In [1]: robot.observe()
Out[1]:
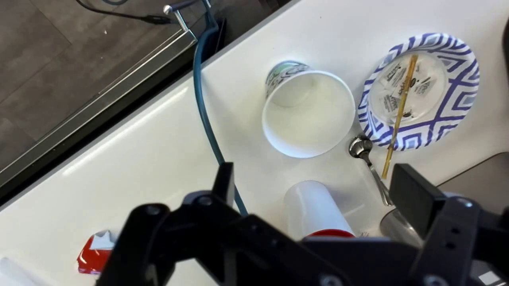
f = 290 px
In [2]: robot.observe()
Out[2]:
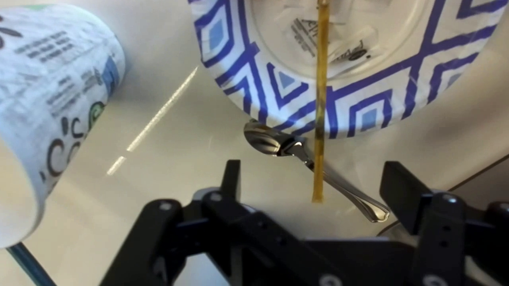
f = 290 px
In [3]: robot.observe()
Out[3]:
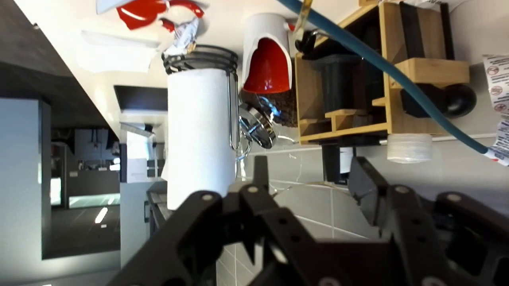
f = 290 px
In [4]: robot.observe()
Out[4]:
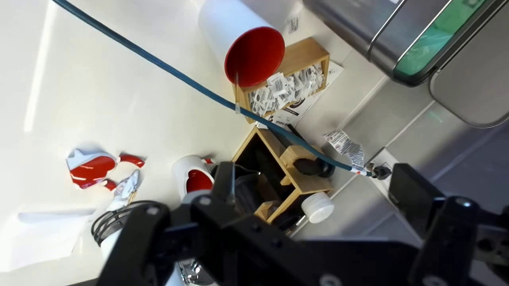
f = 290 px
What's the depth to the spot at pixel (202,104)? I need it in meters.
0.559 m or so.
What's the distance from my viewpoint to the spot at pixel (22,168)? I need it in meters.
The camera is 0.472 m from the spot at pixel (22,168).
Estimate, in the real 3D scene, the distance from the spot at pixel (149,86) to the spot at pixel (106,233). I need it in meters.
The distance is about 0.392 m.
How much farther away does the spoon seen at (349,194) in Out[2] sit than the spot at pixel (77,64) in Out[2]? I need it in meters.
by 0.121 m
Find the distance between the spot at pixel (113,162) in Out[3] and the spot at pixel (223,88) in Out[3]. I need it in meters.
Looks like 5.664 m.
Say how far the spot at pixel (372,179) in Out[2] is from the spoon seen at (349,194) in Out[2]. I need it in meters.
Straight line: 0.023 m.
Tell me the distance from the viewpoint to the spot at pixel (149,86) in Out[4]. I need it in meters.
Roughly 0.473 m.
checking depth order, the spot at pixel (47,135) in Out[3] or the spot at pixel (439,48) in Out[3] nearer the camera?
It looks like the spot at pixel (439,48) in Out[3] is nearer.
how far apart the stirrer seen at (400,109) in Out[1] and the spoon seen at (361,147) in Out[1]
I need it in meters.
approx 0.070 m
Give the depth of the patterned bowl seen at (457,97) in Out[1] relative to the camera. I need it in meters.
0.375 m from the camera.
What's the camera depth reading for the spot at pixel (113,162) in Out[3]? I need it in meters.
Looks like 5.592 m.
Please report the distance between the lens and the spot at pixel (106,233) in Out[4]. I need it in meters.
0.665 m from the camera.
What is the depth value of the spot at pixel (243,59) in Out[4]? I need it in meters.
Depth: 0.429 m.
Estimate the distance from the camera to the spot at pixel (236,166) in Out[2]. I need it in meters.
0.149 m from the camera.
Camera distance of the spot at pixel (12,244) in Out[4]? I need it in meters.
0.574 m or so.
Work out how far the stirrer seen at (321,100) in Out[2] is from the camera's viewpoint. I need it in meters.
Close to 0.167 m.
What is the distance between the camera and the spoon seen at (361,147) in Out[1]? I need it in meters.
It's roughly 0.406 m from the lens.
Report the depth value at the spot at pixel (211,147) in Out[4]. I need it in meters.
That's 0.671 m.
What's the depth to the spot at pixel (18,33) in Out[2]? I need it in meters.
The depth is 0.115 m.
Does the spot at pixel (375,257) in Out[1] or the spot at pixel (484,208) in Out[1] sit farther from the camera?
Looks like the spot at pixel (484,208) in Out[1].
